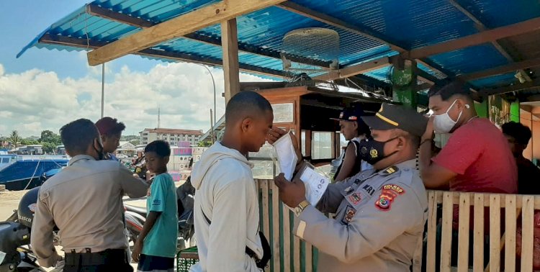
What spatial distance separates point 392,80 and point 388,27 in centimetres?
171

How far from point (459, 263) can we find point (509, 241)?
33 centimetres

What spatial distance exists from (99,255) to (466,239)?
2.43 metres

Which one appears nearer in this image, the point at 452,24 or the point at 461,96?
the point at 461,96

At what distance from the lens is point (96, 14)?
3.63 metres

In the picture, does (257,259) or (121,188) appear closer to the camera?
(257,259)

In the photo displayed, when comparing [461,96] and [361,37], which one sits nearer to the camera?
[461,96]

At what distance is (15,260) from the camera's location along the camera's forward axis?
155 inches

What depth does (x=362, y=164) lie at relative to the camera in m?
3.25

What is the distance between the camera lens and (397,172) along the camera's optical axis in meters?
1.81

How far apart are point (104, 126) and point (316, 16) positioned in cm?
243

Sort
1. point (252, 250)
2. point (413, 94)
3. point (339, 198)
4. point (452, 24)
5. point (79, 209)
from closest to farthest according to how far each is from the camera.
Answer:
point (252, 250) → point (339, 198) → point (79, 209) → point (452, 24) → point (413, 94)

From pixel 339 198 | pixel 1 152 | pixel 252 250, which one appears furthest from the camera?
pixel 1 152

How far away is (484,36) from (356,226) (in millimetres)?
4282

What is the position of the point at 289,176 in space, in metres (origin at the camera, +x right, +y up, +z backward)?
(0.11, -0.22, -2.11)

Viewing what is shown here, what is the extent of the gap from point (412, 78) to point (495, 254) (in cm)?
415

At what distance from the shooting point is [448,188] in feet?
8.73

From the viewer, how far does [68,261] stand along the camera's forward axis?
2758 millimetres

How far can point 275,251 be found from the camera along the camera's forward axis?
10.6 ft

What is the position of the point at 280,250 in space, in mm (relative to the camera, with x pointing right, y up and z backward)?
(86, -935, -3238)

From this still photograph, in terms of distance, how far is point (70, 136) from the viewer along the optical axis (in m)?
2.86

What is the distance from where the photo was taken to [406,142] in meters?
1.90

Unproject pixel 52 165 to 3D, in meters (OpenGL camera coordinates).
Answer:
(-10.31, -1.42, -18.77)
